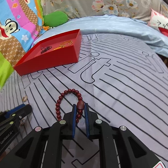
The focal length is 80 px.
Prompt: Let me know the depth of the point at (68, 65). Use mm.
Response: It's about 205 millimetres away.

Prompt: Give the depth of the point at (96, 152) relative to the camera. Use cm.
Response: Roughly 7.7 centimetres.

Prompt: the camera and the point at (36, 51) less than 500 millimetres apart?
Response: yep

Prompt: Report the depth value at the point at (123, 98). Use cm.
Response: Roughly 12.1 centimetres from the viewpoint.

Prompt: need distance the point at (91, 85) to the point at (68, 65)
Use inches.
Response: Best guess: 3.6 inches.

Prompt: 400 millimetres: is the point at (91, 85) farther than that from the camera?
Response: nope

